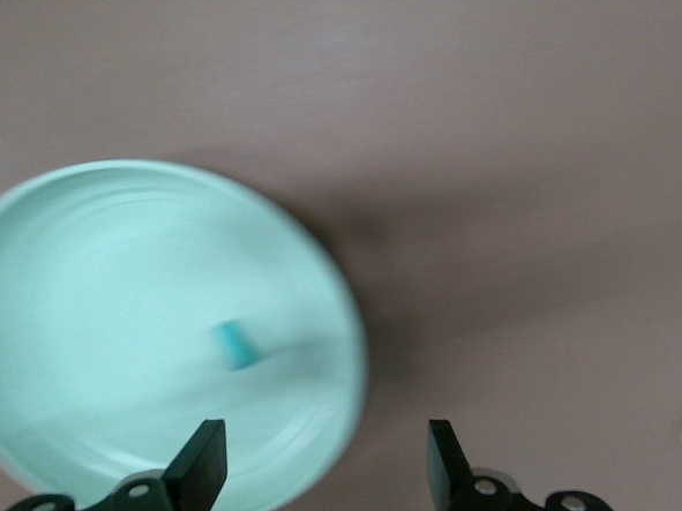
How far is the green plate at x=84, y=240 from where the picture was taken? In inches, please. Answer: Approximately 8.6 inches.
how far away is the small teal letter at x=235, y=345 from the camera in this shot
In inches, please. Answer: Approximately 9.0 inches.
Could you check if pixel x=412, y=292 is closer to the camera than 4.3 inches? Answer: No.
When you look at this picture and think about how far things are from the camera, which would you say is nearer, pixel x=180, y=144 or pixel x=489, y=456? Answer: Pixel x=180, y=144.
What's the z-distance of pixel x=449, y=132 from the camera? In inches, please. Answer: Approximately 8.3 inches.
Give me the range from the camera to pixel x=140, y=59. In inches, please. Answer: Approximately 8.0 inches.
